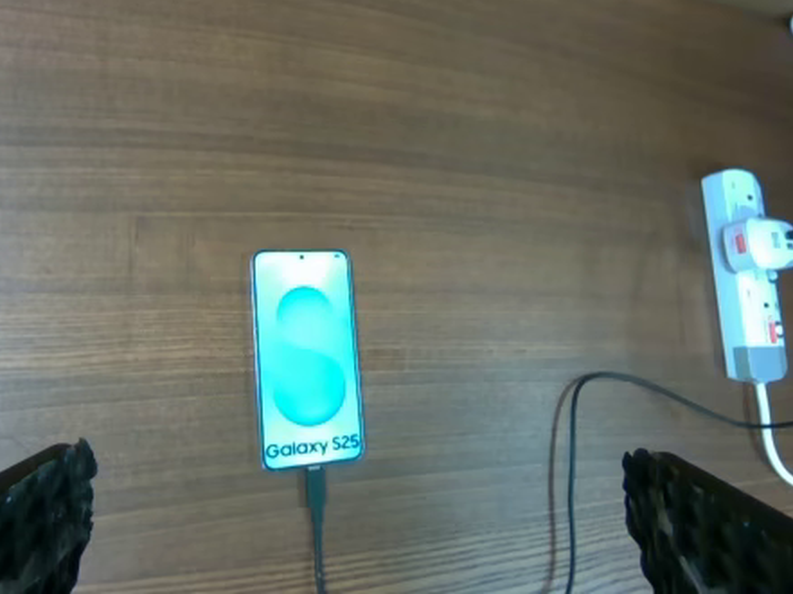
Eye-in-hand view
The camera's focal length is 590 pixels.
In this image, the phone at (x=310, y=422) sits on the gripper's left.
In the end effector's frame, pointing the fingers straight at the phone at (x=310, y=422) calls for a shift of 3.9 centimeters to the left and 18.9 centimeters down.
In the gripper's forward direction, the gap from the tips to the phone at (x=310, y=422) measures 23.4 centimeters.
